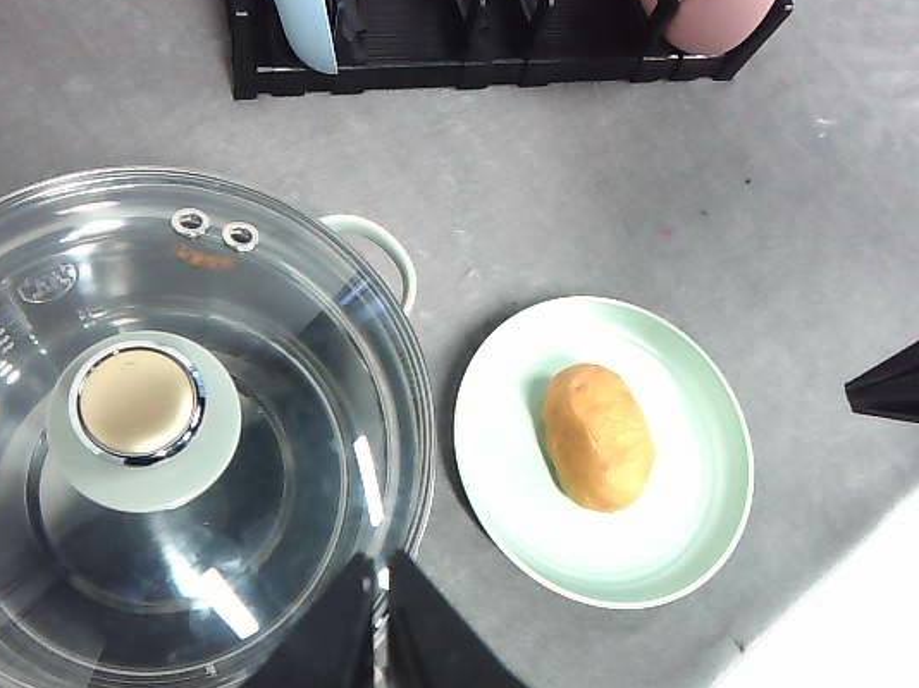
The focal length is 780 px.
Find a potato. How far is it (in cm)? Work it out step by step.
Location: (599, 446)
Endpoints: (569, 369), (624, 506)
Span in pixels = sqrt((624 - 569)**2 + (506 - 369)**2) = 148 px
Real span ~ 9.1 cm
Depth = focal length * real span / span in pixels = 780 * 9.1 / 148 = 48.0 cm
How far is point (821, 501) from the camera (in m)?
0.55
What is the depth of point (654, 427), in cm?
53.9
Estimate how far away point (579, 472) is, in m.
0.48
